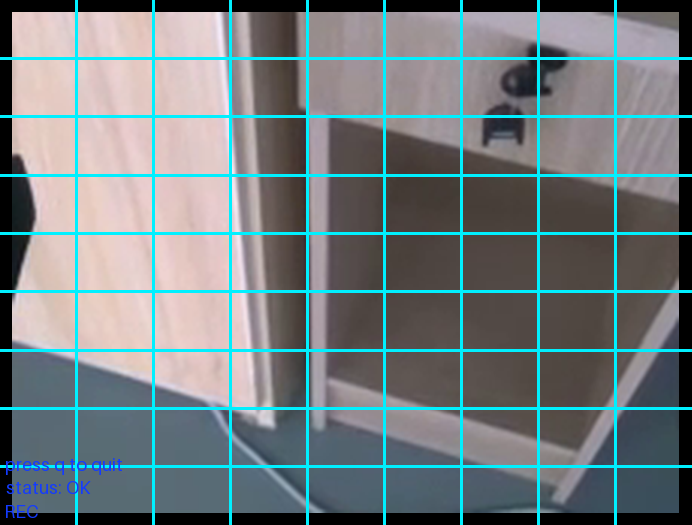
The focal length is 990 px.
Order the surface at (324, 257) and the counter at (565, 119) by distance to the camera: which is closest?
counter at (565, 119)
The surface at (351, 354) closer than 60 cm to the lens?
no
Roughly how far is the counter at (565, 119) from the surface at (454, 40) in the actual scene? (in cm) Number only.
8.2
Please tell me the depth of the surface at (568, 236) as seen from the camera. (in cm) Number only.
108.4
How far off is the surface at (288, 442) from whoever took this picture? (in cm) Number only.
108.9
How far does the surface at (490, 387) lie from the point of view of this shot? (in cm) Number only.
99.4
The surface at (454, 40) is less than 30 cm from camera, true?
no
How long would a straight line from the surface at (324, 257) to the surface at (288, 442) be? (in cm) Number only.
35.0
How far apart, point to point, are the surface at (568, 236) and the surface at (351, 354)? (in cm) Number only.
27.5
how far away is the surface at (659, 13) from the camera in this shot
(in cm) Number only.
50.6
